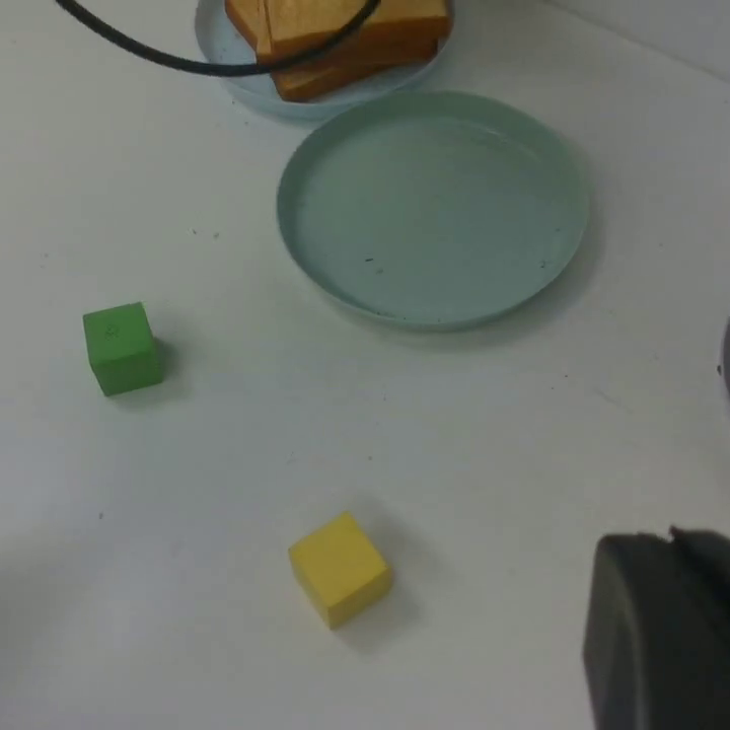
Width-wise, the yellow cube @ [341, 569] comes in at 0.04 m.
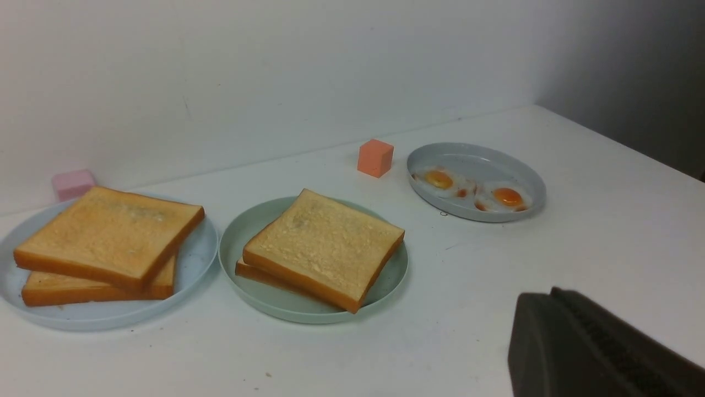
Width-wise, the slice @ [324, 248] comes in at 0.11 m.
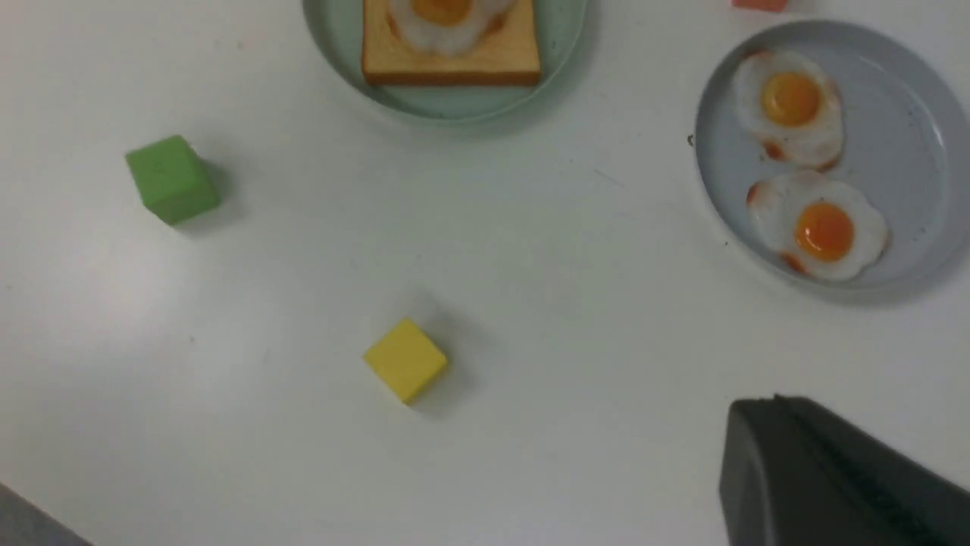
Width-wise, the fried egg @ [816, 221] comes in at 0.08 m.
